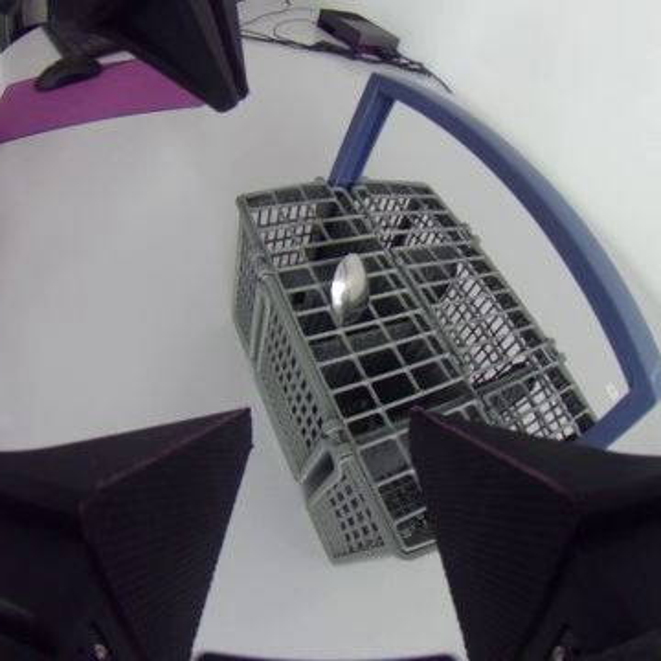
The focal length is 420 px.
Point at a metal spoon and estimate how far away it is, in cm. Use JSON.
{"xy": [349, 281], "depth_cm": 20.1}
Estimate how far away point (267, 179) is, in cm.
45.9
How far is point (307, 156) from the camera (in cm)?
50.9
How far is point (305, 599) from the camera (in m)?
0.22
